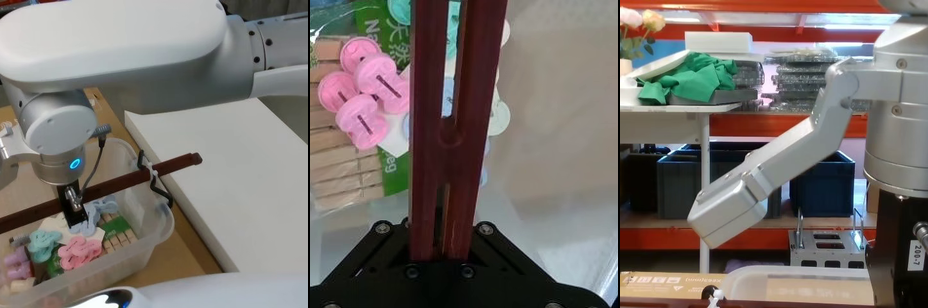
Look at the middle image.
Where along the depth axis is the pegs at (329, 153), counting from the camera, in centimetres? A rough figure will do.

25 centimetres.

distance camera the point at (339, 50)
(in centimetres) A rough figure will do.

22 centimetres.

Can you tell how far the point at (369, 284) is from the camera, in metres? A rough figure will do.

0.12 metres.

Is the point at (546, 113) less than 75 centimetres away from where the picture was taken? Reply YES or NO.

YES.

